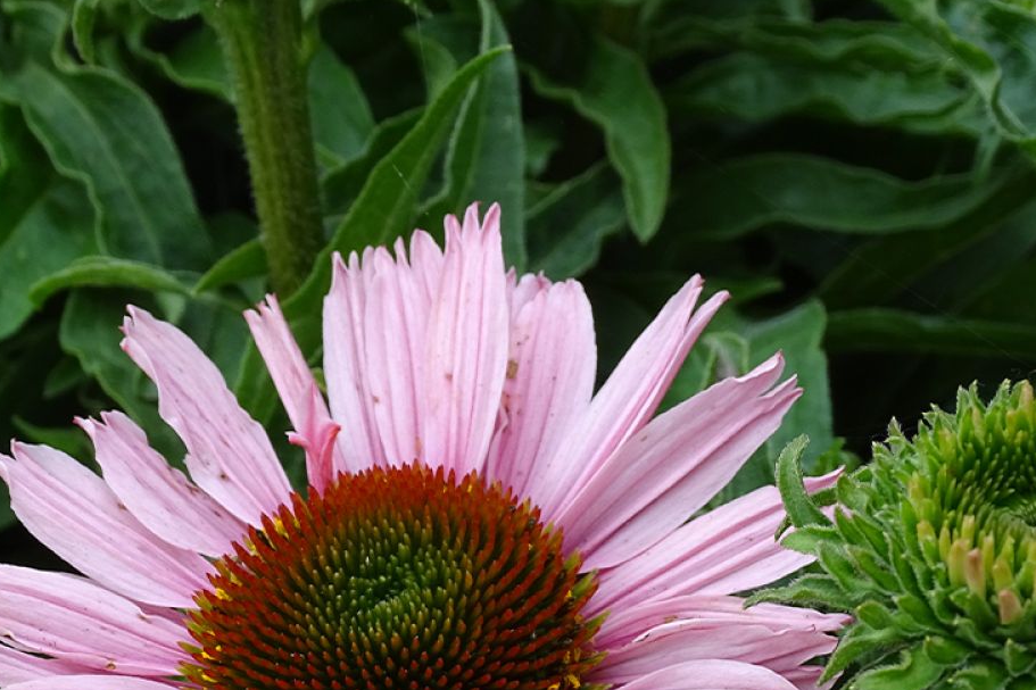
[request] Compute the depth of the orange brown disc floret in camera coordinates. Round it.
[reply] 0.22 metres
